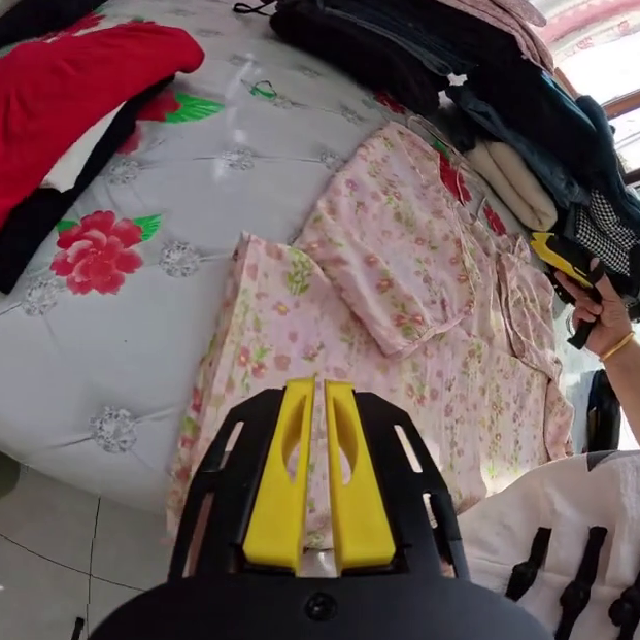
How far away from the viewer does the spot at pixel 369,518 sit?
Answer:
5.9 cm
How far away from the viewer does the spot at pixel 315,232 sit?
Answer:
27.1 cm
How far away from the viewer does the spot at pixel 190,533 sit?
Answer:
5.4 cm
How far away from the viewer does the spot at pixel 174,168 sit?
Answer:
24.2 cm
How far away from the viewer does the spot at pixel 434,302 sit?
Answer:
34.3 cm
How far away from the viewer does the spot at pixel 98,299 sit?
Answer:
18.1 cm
